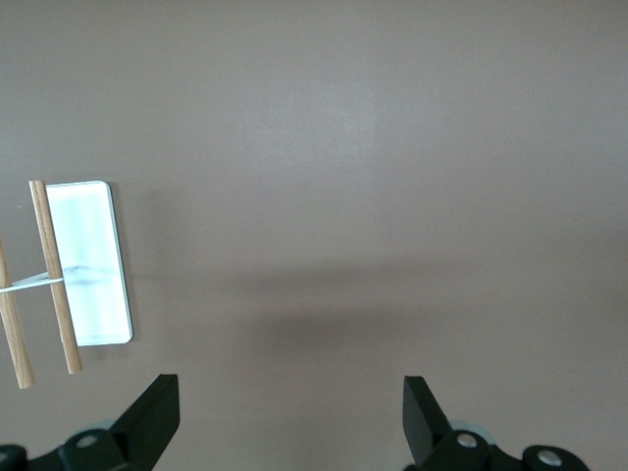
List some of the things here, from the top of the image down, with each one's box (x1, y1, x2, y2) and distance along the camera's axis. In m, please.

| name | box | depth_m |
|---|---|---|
| wooden stick | [29, 181, 82, 374] | 0.440 |
| white rectangular board | [47, 182, 132, 346] | 0.544 |
| wooden stick | [0, 240, 34, 389] | 0.437 |

